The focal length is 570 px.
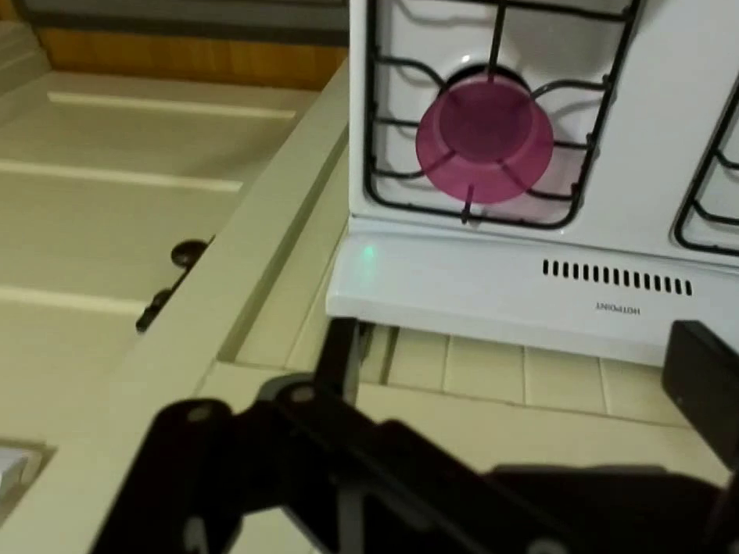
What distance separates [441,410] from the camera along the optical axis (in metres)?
0.540

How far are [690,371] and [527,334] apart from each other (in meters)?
0.453

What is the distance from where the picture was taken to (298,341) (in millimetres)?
644

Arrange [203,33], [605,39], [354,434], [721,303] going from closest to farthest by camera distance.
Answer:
[354,434]
[605,39]
[721,303]
[203,33]

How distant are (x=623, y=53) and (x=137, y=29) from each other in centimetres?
147.6

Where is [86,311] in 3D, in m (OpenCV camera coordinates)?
(-0.396, 0.049, 0.829)

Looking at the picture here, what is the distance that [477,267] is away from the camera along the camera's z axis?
61.7 centimetres

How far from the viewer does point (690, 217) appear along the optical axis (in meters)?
0.580

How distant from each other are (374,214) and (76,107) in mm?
1187

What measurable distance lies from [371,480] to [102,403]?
1.783 feet

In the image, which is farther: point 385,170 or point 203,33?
point 203,33

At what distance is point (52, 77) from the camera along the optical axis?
1.650m

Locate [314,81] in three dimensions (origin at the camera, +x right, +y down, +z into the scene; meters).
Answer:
(-0.150, -0.539, 1.593)

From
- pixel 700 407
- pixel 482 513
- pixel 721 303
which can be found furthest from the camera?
pixel 721 303

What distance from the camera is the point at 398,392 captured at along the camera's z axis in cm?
55.9

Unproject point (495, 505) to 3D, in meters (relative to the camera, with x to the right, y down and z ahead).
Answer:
(0.017, 0.031, 0.076)

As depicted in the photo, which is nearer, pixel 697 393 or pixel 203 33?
pixel 697 393

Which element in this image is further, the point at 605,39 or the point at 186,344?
the point at 186,344

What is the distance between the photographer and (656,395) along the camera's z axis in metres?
0.569

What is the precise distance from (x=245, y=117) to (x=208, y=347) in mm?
969

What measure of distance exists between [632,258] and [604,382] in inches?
5.55

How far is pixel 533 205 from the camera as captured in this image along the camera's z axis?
612 millimetres

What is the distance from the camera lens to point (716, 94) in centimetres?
50.3
